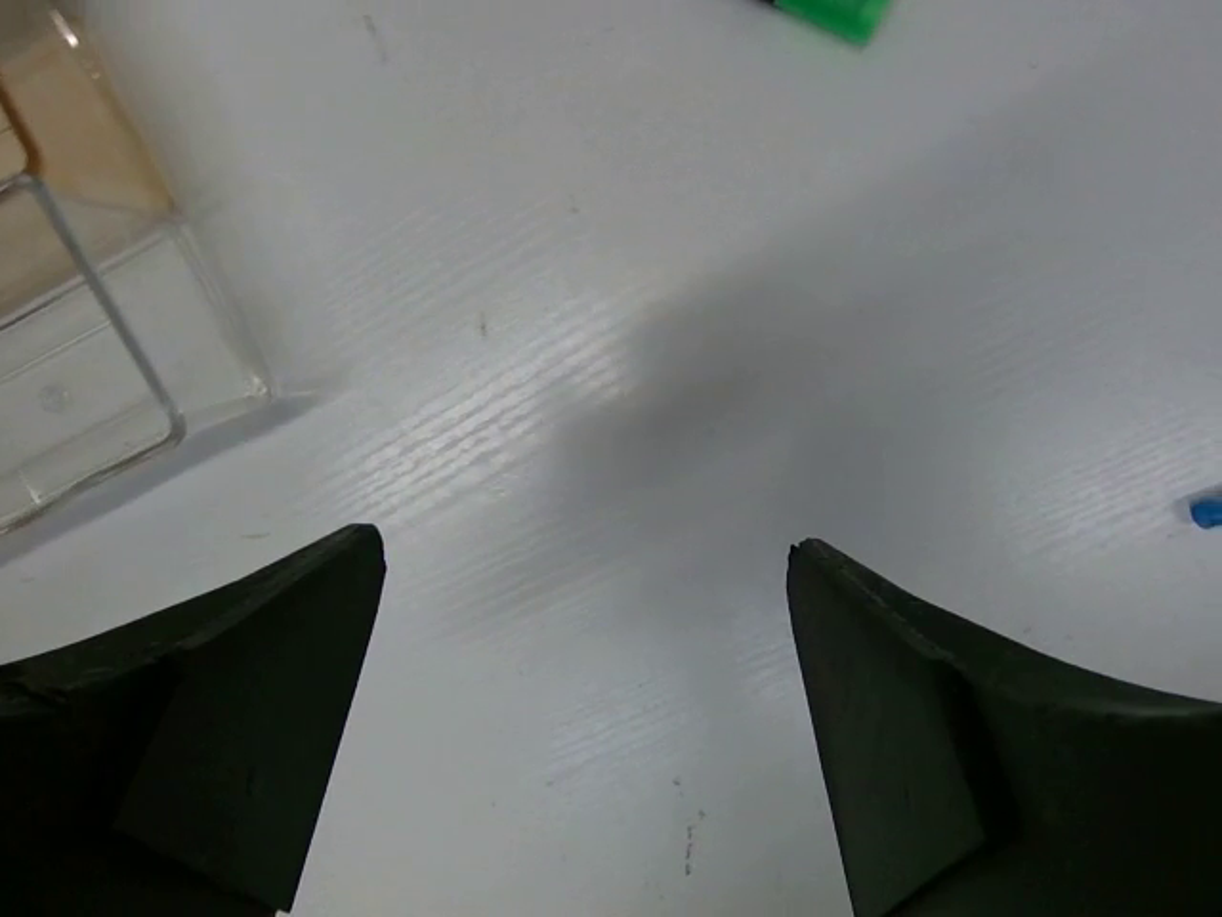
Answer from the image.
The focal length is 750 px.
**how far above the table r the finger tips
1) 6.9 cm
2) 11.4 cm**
2) 11.4 cm

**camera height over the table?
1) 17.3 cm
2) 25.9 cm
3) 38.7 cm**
2) 25.9 cm

